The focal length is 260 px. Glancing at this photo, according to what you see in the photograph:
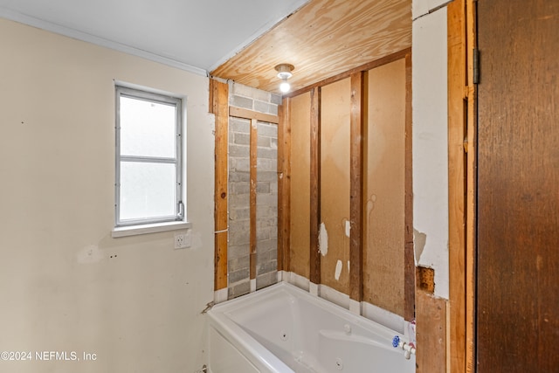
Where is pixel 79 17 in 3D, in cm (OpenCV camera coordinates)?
(-106, -90, 137)

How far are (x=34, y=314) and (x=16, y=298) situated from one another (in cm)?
13

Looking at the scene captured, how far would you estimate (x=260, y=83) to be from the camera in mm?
2254

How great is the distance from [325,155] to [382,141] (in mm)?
526

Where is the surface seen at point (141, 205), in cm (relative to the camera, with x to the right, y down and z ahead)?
(-99, 14, 185)

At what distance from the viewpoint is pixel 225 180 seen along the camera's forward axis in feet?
7.05

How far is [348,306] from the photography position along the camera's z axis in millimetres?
2078

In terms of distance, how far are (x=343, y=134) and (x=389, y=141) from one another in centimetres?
39

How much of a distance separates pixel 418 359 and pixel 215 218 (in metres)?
1.63

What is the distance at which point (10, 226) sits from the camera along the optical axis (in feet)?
4.46

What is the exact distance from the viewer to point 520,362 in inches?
24.8

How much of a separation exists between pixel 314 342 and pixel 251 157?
1.64 meters

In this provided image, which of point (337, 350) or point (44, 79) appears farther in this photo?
point (337, 350)

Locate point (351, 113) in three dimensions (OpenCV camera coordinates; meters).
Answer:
(0.56, -0.57, 2.01)

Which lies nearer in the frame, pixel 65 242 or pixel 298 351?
pixel 65 242

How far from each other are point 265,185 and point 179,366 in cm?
156

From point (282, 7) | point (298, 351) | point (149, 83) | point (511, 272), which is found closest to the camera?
point (511, 272)

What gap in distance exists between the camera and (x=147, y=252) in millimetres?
1784

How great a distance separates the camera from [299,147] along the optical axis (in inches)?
97.4

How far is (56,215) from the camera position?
4.85 feet

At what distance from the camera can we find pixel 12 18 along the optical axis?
1.34 meters

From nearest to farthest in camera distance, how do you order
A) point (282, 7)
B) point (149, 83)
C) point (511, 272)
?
point (511, 272), point (282, 7), point (149, 83)

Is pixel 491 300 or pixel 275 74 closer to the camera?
pixel 491 300
